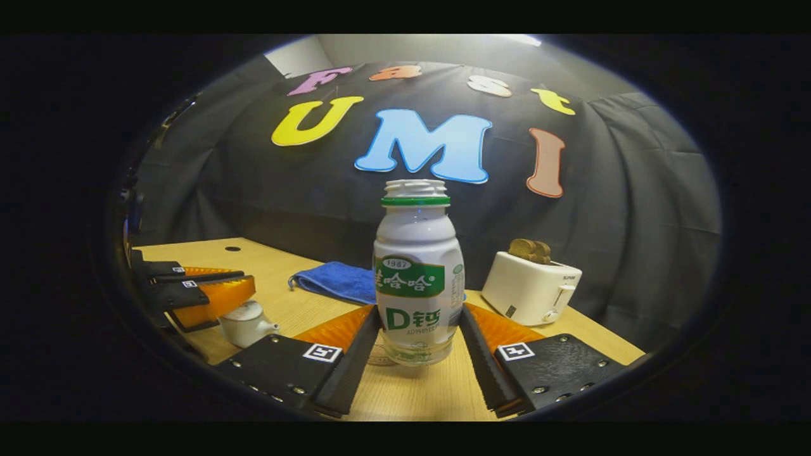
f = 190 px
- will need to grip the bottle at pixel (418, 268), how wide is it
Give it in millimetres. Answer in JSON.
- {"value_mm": 55}
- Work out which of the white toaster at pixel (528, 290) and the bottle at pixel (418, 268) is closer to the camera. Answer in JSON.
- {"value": "bottle"}
